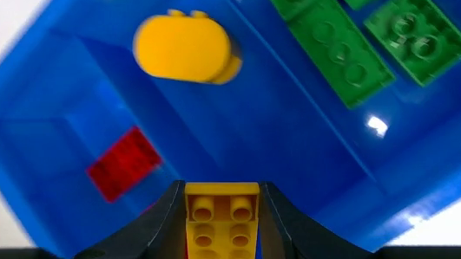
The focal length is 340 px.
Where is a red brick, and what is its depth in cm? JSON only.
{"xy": [123, 162], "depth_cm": 24.9}
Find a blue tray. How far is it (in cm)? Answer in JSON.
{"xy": [23, 102], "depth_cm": 22.6}
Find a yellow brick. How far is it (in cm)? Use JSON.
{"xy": [221, 236], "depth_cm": 14.7}
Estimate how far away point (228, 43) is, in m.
0.205
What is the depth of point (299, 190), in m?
0.231
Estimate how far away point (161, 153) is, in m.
0.198
